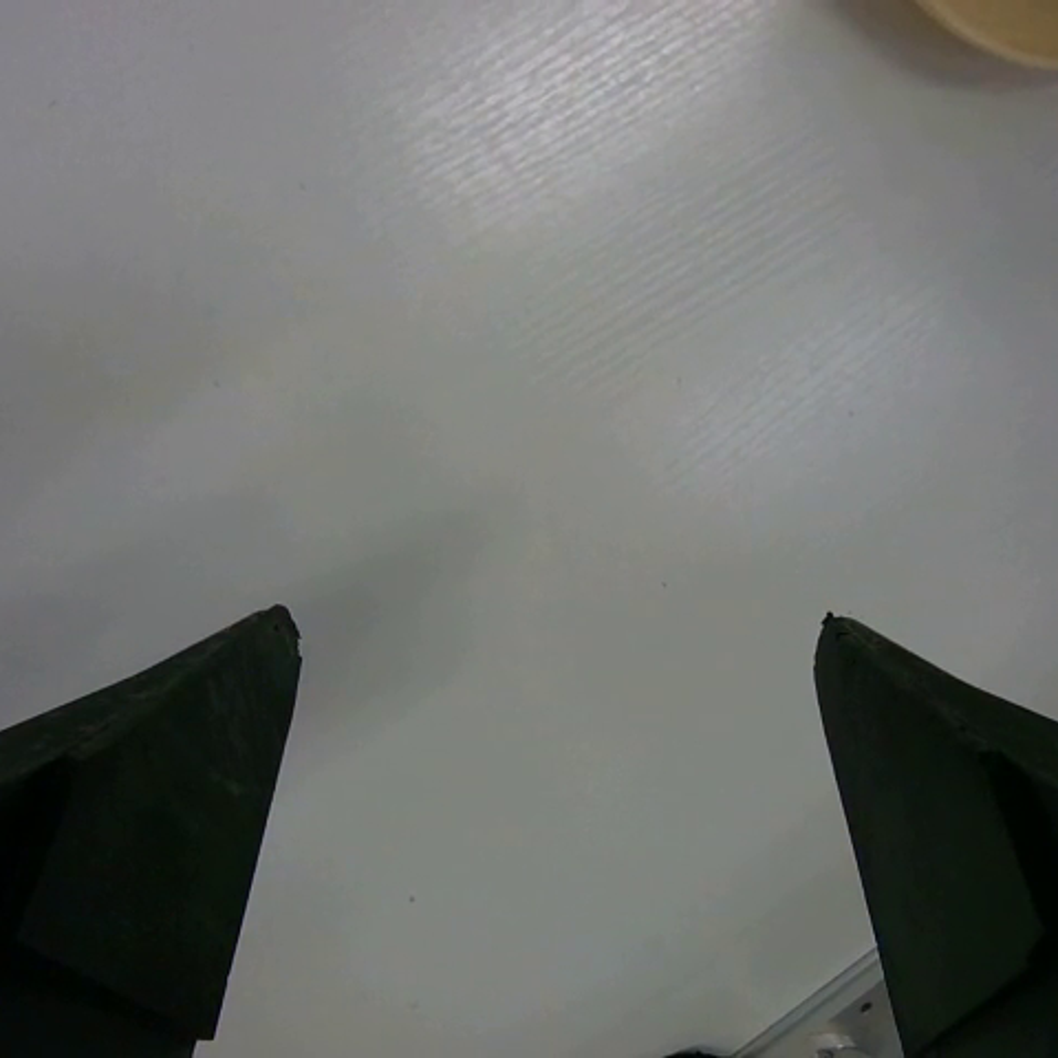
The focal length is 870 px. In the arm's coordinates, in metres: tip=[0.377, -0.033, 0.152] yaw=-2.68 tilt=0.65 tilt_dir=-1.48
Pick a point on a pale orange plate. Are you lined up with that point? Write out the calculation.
Pale orange plate: at (1056, 34)
Where the gripper would land, going straight down: (463, 475)
Offset right in the image: about 0.203 m
Offset up in the image: about 0.139 m
Image right, in the arm's axes = (cos(yaw), sin(yaw)) = (cos(-2.68), sin(-2.68)) = (-0.895, -0.445)
Image up, in the arm's axes = (-sin(yaw), cos(yaw)) = (0.445, -0.895)
Move = offset right * image right + offset up * image up = 0.203 * (-0.895, -0.445) + 0.139 * (0.445, -0.895) = (-0.120, -0.215) m
New position = tip + move = (0.377, -0.033) + (-0.120, -0.215) = (0.257, -0.248) m
Length of the move = sqrt((-0.120)^2 + (-0.215)^2) = 0.246 m
Lined up (within 0.02 m)? 0.246 >= 0.02, so no
